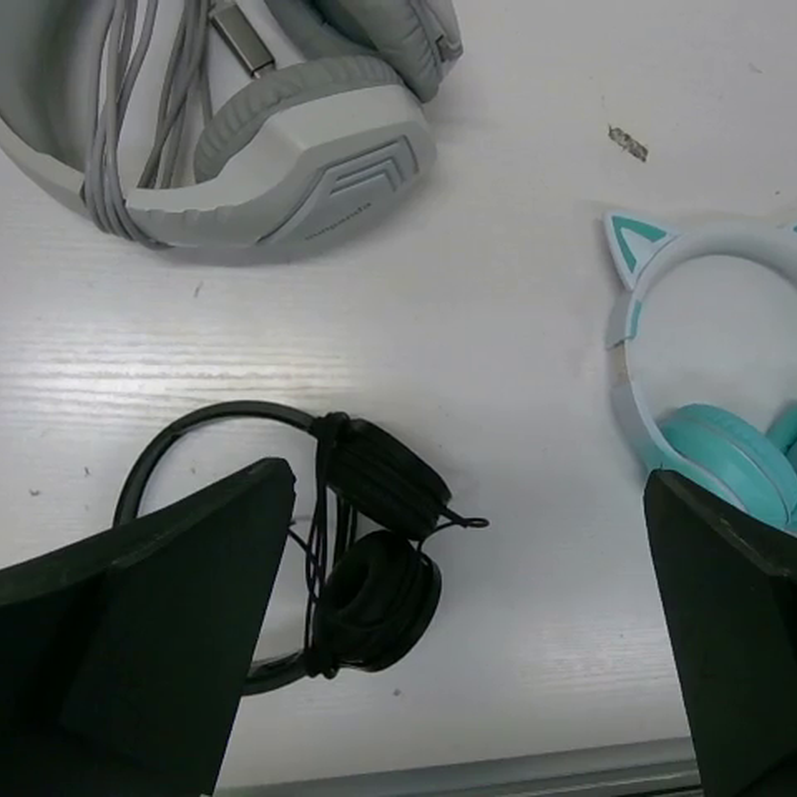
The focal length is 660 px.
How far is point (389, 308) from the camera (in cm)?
37.7
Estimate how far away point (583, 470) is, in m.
0.41
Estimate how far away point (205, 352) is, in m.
0.35
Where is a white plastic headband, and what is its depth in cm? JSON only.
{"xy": [655, 249], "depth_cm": 39.6}
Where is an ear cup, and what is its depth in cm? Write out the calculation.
Position in the image: (289, 87)
Opposite edges: (197, 147), (375, 58)
Size in the image = √((375 - 197)² + (147 - 58)²) = 199 px
Actual size ≈ 9.0 cm
Distance from the camera = focal length × actual size / size in the image = 660 × 9.0 / 199 = 29.8 cm
